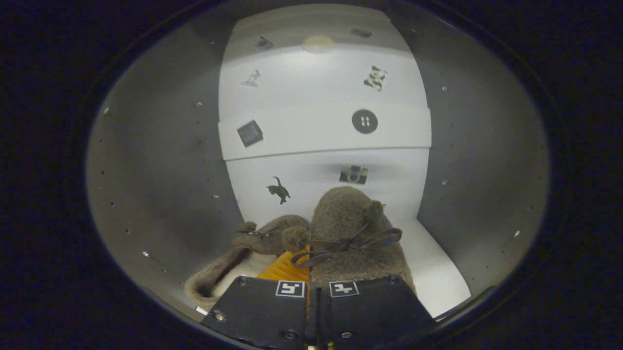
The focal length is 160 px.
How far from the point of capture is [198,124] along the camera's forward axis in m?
0.17

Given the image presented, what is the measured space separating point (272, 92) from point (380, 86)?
0.553ft

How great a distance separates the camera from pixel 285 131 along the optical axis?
219 millimetres

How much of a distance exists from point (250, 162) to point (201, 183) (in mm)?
90

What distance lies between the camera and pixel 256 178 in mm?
244

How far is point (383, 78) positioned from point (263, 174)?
0.27 m

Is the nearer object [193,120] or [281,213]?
[193,120]

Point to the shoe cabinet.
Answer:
[160, 184]

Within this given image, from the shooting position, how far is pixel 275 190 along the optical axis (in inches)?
9.81

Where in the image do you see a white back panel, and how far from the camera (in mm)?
(321, 126), 214 mm

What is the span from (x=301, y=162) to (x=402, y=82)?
0.761ft

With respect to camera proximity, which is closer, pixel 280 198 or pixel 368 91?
pixel 368 91

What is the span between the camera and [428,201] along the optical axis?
21.7cm

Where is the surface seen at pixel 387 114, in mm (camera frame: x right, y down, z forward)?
(107, -109, 202)

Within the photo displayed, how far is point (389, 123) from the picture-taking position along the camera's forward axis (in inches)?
8.09

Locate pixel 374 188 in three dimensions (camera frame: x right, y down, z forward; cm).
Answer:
(9.2, 2.2, 23.7)

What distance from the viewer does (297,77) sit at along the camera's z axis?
19.3 centimetres

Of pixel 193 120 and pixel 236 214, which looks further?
pixel 236 214

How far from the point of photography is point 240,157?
23.4 cm
